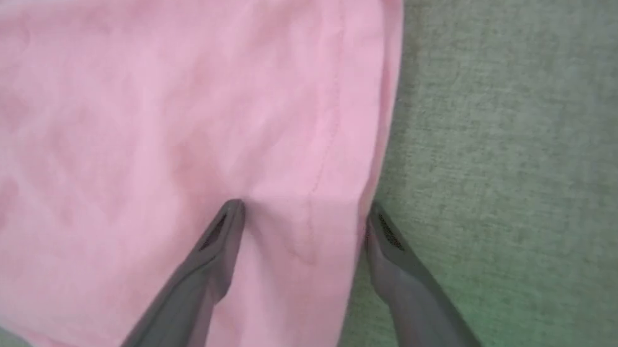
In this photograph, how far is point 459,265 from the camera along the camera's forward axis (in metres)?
0.087

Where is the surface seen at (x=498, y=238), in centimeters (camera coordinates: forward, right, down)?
(8.5, 5.2, 1.8)

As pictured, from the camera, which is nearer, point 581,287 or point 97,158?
point 581,287

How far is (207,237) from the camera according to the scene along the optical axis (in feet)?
0.281

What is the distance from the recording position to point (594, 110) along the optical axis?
8.1cm

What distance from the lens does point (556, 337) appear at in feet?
0.268

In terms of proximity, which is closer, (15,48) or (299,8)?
(299,8)

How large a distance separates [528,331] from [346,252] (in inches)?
2.10

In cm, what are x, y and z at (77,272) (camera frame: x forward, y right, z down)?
(11.9, -9.3, 4.0)

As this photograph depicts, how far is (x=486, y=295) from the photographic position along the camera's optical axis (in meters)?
0.086

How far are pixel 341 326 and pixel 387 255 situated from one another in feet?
0.111

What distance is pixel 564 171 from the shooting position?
0.082 m

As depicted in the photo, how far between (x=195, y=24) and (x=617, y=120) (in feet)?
0.424

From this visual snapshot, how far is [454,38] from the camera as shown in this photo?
0.293 feet

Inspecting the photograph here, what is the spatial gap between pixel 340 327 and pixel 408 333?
1.31 inches

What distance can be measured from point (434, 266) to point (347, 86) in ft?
0.193

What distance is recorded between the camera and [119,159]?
11.3 cm

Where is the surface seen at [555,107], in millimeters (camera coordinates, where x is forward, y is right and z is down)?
(83, 67, -18)

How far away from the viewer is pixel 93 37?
0.374 ft

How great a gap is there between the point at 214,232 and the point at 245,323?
37 millimetres
